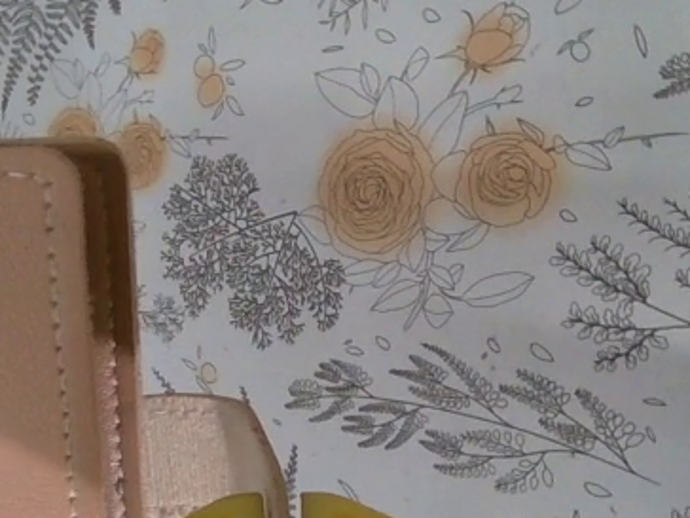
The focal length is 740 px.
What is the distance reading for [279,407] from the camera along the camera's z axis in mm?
249

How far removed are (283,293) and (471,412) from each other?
73 mm

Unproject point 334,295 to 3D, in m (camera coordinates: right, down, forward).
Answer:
(-0.004, 0.012, 0.238)

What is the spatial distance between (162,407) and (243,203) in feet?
0.502

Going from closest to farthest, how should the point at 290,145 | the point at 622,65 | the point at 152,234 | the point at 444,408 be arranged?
the point at 622,65, the point at 444,408, the point at 290,145, the point at 152,234

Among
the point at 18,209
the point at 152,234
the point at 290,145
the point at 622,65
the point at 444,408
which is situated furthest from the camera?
the point at 152,234

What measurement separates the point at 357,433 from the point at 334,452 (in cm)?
1.1

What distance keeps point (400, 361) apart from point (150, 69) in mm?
151

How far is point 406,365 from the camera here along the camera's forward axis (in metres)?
0.224

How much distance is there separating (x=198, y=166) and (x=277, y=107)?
40 millimetres

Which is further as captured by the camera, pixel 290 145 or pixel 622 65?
pixel 290 145

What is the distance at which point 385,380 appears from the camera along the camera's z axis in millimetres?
228

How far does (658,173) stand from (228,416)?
0.133 meters

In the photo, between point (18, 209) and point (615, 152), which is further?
point (615, 152)

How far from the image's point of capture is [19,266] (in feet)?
0.289

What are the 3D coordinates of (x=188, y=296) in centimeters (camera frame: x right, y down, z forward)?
(-5.8, 1.4, 27.1)

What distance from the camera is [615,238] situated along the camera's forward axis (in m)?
0.195

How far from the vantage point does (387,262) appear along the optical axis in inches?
8.99

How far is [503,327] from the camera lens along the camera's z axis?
0.687 ft

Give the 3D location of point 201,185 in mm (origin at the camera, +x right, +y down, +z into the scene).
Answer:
(-53, -27, 268)

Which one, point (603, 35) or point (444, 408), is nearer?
point (603, 35)

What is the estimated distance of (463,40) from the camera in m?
0.217

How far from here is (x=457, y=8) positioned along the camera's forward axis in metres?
0.218
